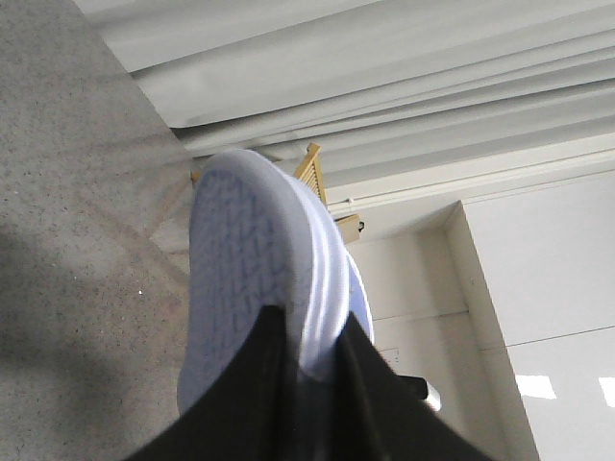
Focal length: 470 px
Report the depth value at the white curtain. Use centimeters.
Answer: The white curtain sits about 95.0 centimetres away.
